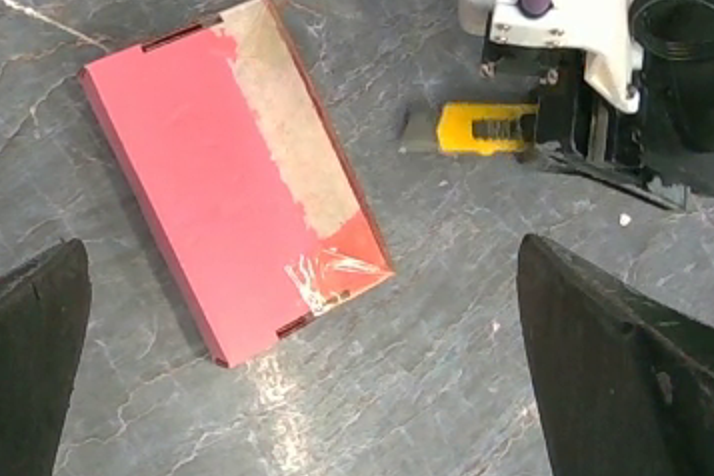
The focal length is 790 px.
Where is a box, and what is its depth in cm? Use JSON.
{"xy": [209, 111], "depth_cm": 30.6}
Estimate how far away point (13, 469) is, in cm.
11.0
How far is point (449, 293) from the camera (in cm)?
36.8
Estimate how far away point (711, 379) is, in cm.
8.1
